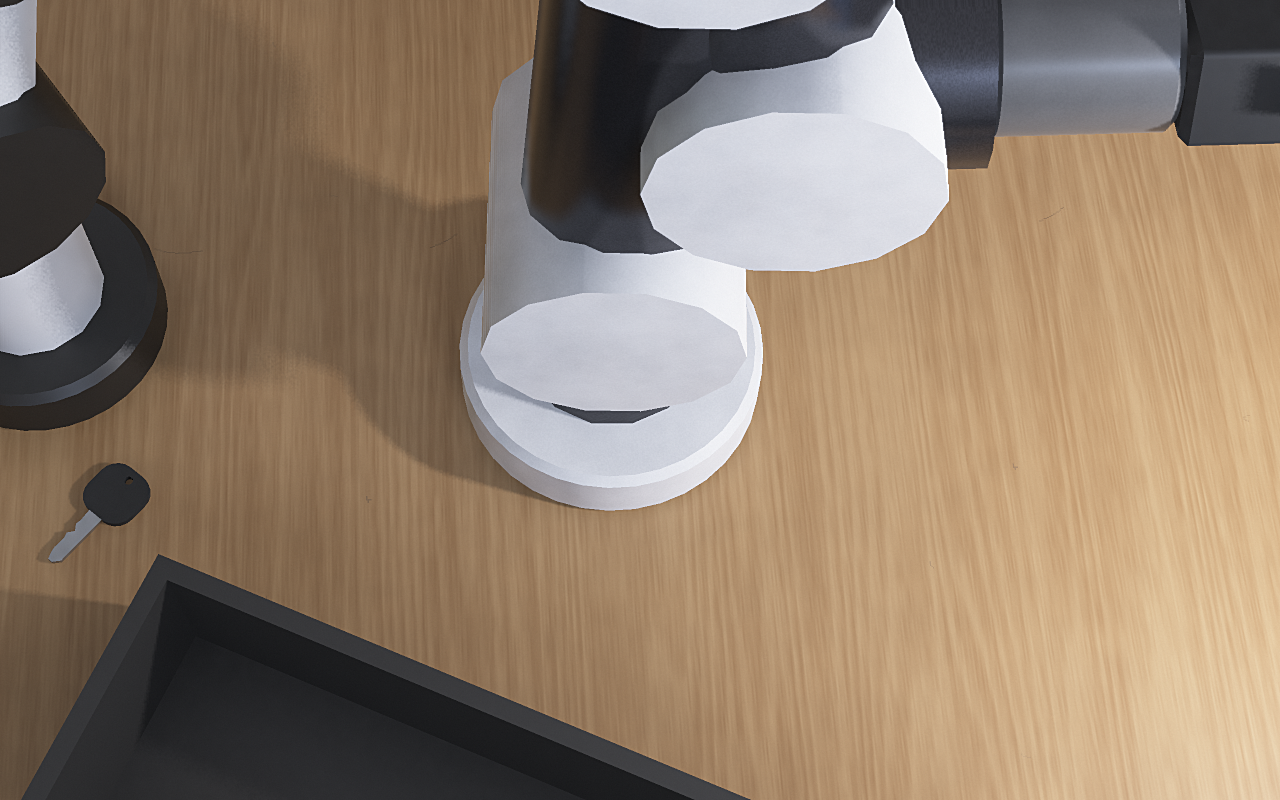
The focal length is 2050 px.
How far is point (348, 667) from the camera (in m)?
0.863
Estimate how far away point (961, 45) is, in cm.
70.2
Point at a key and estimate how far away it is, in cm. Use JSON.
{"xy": [106, 505], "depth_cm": 94.9}
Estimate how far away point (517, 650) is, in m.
0.928
